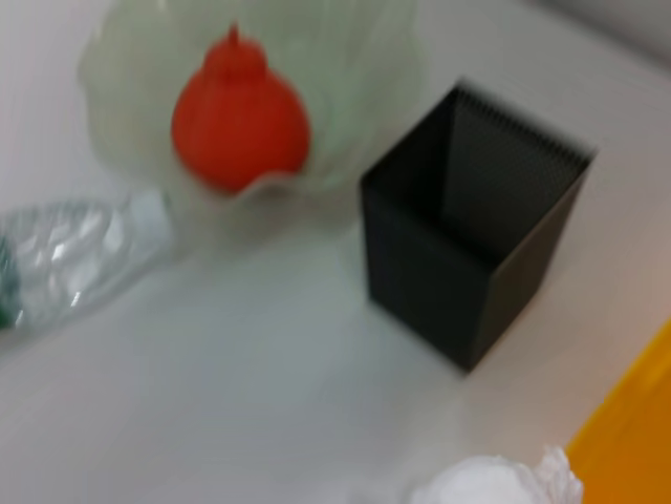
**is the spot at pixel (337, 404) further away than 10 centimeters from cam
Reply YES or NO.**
YES

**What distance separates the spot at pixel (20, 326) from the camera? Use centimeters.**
37.3 centimeters

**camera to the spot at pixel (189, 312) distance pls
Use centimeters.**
36.8 centimeters

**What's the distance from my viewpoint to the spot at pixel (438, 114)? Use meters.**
0.289 meters

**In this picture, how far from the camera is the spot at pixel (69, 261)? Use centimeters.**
36.2 centimeters

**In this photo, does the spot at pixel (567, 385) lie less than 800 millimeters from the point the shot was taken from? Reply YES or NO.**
YES

